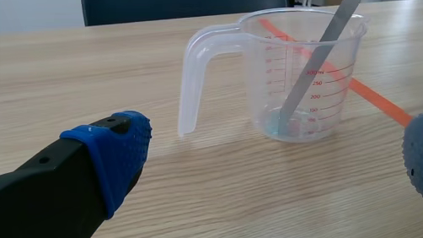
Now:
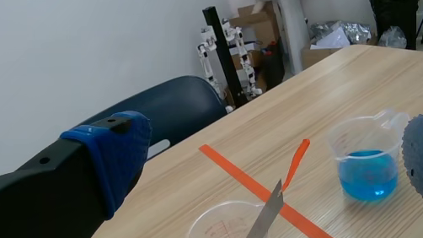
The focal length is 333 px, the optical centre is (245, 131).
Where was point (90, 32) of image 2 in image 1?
out of view
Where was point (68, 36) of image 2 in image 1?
out of view
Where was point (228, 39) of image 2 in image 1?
out of view
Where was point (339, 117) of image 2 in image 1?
out of view
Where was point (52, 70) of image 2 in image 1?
out of view
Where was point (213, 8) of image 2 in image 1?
out of view
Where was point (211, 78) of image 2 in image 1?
hidden
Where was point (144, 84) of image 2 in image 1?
out of view
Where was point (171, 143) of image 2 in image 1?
hidden
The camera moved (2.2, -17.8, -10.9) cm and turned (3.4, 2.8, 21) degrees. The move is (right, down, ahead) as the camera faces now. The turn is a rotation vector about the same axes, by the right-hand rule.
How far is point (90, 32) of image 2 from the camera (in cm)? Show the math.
Match in image 1: out of view, so can't triangulate
Depth ≈ 148.6 cm
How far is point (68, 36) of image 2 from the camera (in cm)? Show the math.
Match in image 1: out of view, so can't triangulate
Depth ≈ 141.3 cm
